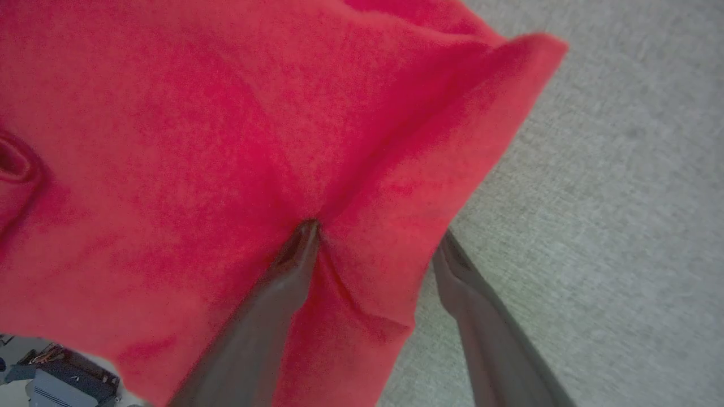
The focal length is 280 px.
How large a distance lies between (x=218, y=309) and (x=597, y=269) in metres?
0.135

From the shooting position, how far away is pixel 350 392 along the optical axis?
0.348 feet

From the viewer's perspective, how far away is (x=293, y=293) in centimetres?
7.9

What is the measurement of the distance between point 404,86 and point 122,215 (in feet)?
0.349

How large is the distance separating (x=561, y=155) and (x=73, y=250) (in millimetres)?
172

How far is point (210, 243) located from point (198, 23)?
71 mm

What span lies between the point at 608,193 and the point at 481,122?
0.050 metres

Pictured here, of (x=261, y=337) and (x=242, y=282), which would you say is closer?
(x=261, y=337)

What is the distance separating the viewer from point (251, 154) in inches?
3.65

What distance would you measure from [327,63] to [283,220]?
5.3 centimetres

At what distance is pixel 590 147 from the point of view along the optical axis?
86 mm

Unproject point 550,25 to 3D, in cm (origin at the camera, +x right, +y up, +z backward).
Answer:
(5.6, 5.3, -8.1)

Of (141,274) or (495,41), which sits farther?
(141,274)

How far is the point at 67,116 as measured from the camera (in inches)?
3.55

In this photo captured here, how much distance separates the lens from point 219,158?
9.3 centimetres

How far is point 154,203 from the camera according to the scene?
9.6cm

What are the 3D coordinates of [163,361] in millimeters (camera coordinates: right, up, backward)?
(-77, -62, -106)

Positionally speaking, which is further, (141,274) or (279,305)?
(141,274)

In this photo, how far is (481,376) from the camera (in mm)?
65

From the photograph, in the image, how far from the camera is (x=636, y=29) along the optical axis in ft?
0.262

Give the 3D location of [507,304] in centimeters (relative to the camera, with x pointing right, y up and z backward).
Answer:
(5.1, -3.6, -9.8)
